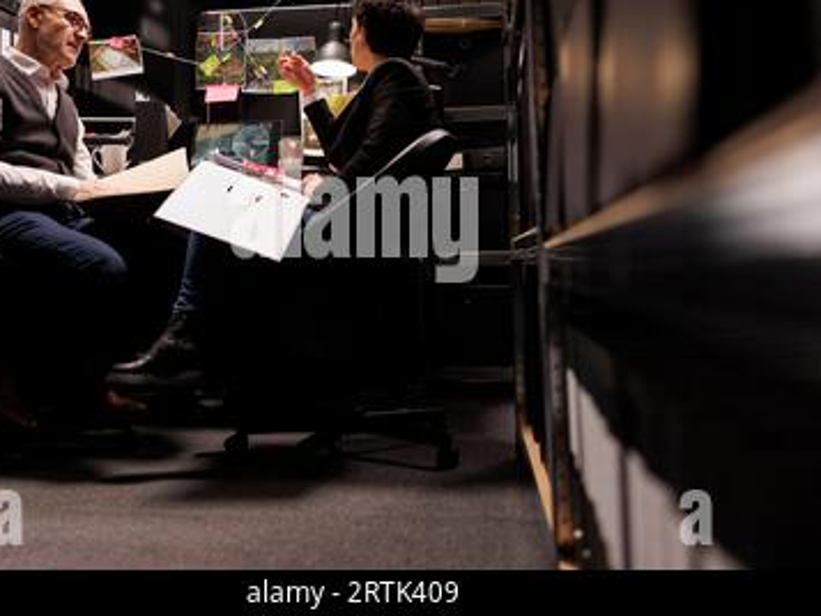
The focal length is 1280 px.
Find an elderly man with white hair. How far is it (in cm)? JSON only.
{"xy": [35, 194], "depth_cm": 344.7}
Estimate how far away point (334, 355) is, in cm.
321.7
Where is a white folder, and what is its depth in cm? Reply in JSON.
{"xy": [235, 210], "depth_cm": 312.6}
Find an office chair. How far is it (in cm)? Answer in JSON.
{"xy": [336, 341], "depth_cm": 321.1}
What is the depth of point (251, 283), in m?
3.240
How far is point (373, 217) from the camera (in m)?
3.125
